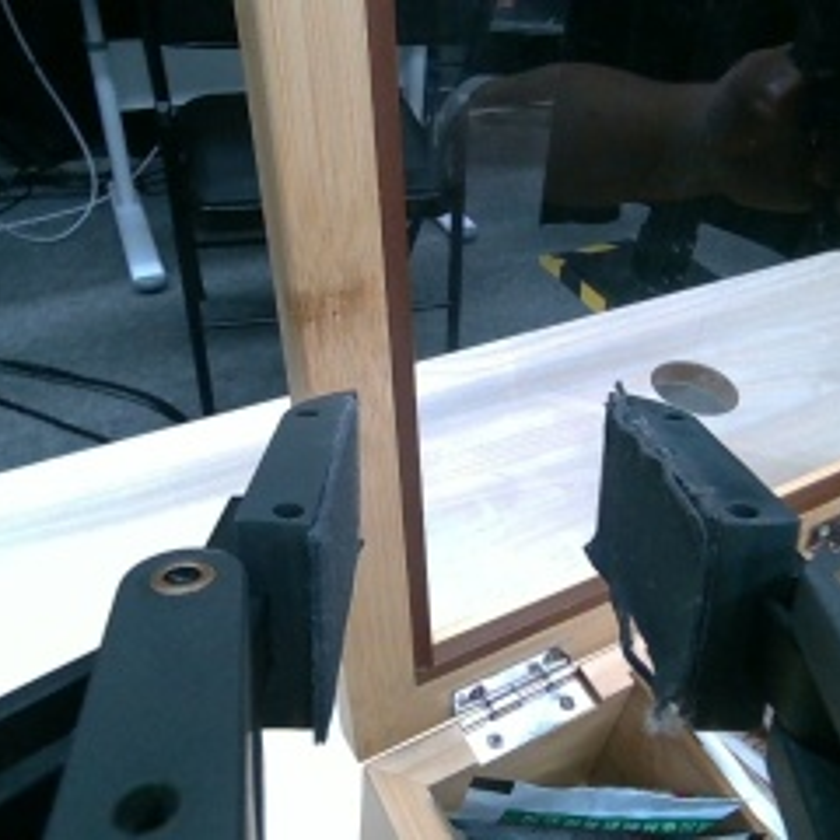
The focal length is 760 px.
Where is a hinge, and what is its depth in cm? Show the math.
Position in the image: (530, 698)
Edges: (506, 670), (537, 732)
Size in pixels = sqrt((537 - 506)^2 + (732 - 670)^2) = 69 px
Physical size ≈ 1.8 cm
Distance = focal length * physical size / size in pixels = 760 * 1.8 / 69 = 19.8 cm
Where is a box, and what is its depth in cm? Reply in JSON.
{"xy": [323, 134], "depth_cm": 13.5}
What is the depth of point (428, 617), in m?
0.189
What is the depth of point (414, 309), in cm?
15.8
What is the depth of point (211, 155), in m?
1.144
